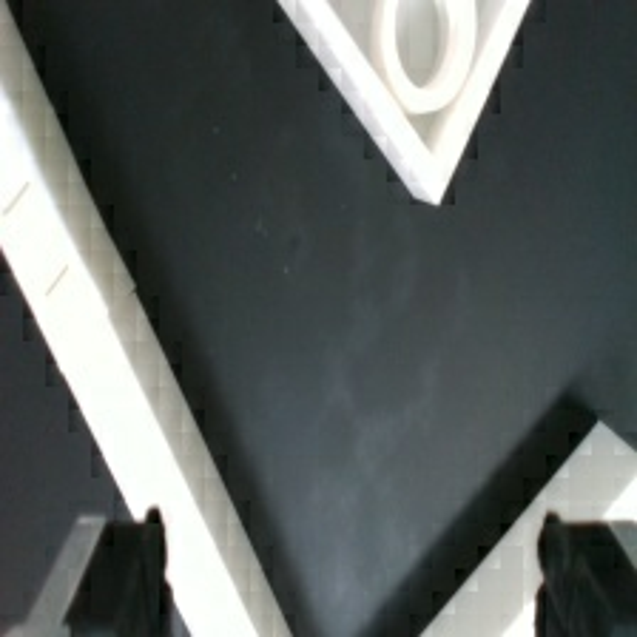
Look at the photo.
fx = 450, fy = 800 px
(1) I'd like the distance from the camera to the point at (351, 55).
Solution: From where the picture was taken, the point at (351, 55) is about 0.15 m away.
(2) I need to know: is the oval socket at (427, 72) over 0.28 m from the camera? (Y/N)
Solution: N.
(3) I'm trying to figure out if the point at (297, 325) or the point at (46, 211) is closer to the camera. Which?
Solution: Between the point at (46, 211) and the point at (297, 325), the nearer to the camera turns out to be the point at (46, 211).
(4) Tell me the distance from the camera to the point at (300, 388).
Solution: The distance between the lens and the point at (300, 388) is 0.20 m.
